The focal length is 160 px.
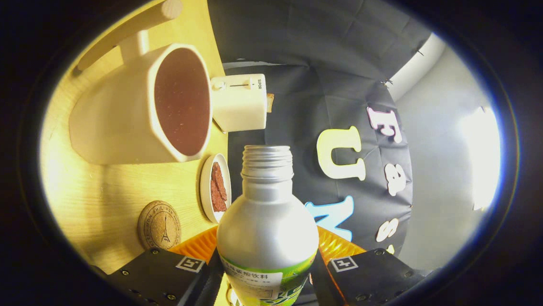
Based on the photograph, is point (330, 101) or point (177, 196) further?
point (330, 101)

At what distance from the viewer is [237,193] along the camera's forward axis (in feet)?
2.144

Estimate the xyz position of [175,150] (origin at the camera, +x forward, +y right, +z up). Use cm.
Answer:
(6.7, -4.7, 0.2)

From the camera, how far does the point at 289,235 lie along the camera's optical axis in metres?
0.070

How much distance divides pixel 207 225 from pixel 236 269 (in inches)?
10.69

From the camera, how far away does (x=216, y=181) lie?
362mm

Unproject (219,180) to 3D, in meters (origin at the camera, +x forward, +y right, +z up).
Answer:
(0.388, -0.135, -0.080)

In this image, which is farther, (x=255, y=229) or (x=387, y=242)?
(x=387, y=242)

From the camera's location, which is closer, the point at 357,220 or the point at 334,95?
the point at 357,220

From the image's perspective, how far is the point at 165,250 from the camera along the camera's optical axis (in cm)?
6.0

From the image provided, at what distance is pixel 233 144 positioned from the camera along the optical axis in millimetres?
711

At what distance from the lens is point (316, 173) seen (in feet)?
2.391

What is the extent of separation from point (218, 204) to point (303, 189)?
18.22 inches

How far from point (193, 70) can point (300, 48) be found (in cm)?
100.9

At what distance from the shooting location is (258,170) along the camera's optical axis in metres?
0.082

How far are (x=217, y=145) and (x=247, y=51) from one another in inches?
29.18

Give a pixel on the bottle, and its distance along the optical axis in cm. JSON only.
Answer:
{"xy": [266, 232], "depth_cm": 7.0}

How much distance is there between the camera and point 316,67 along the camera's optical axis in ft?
3.130
